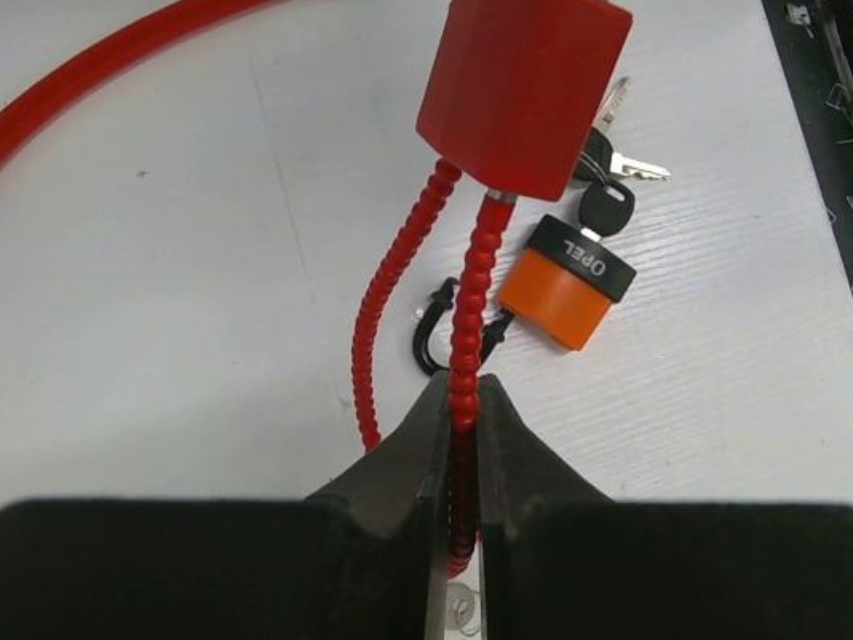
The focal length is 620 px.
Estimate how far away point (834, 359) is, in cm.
28.6
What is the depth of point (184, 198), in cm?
26.0
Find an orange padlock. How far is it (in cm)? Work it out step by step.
Position in the image: (567, 278)
Edges: (523, 256), (606, 312)
Size in the image = √((606 − 523)² + (312 − 256)²) = 100 px
Real size ≈ 4.1 cm
Distance = focal length × real size ÷ size in the image = 620 × 4.1 ÷ 100 = 25.4 cm
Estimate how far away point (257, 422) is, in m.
0.257
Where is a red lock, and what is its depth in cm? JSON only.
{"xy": [529, 50], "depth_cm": 8.9}
